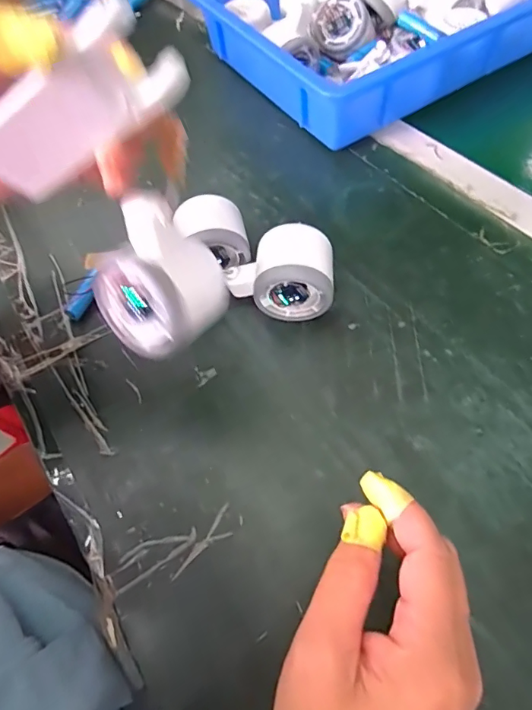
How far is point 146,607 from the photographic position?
0.281 m

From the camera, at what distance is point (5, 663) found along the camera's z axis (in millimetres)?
253

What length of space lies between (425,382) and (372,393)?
0.038m

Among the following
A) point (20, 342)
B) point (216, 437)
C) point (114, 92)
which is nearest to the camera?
point (114, 92)

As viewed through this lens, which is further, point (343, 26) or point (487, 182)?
point (343, 26)

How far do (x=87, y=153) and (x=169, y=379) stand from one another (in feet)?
0.590

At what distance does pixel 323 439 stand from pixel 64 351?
211 millimetres

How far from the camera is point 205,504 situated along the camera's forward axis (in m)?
0.305

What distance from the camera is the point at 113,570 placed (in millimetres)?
294

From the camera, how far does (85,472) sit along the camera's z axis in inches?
12.73

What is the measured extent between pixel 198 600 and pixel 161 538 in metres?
0.042

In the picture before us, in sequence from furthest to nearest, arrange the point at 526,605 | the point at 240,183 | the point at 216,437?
1. the point at 240,183
2. the point at 216,437
3. the point at 526,605

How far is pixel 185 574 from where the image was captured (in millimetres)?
288

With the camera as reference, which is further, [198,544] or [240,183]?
[240,183]

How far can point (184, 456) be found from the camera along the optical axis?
323 mm

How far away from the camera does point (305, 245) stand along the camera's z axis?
34.0cm

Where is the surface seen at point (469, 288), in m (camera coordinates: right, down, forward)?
(0.163, -0.055, 0.359)

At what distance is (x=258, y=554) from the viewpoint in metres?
0.290

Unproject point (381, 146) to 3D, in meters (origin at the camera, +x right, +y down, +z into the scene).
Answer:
(0.116, -0.210, 0.439)

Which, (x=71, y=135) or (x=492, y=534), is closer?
(x=71, y=135)

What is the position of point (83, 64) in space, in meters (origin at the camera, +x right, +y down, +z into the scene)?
(-0.069, -0.110, 0.165)

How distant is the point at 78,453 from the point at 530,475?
0.296m

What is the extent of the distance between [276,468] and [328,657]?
134 millimetres
